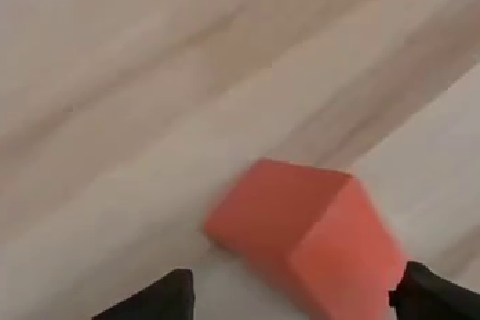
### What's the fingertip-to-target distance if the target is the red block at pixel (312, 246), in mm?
11 mm

